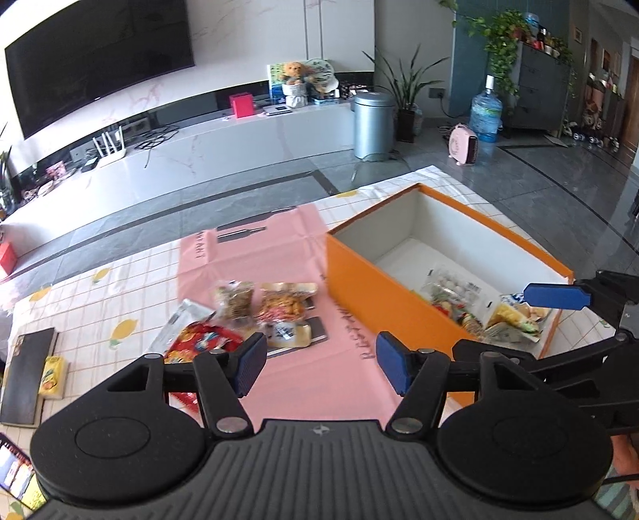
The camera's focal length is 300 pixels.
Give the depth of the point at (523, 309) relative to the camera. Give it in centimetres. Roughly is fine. about 34 centimetres
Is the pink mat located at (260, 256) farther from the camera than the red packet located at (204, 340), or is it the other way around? the pink mat
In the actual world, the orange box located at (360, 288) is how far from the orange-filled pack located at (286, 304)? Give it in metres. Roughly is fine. about 0.11 metres
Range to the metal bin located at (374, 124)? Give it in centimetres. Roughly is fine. about 157 centimetres
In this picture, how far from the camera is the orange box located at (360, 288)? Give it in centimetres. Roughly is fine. about 37 centimetres
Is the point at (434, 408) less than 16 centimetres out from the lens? yes
